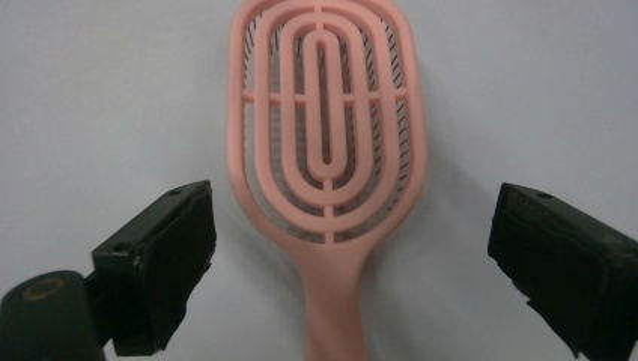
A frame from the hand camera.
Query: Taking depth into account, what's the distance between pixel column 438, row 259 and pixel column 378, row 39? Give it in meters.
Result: 0.097 meters
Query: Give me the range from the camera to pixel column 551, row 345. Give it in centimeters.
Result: 14.0 centimeters
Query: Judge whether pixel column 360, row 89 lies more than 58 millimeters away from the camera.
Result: yes
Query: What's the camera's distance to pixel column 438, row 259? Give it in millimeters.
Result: 146 millimeters
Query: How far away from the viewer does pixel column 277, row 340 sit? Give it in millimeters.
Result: 137 millimeters
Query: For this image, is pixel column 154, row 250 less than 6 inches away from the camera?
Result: yes
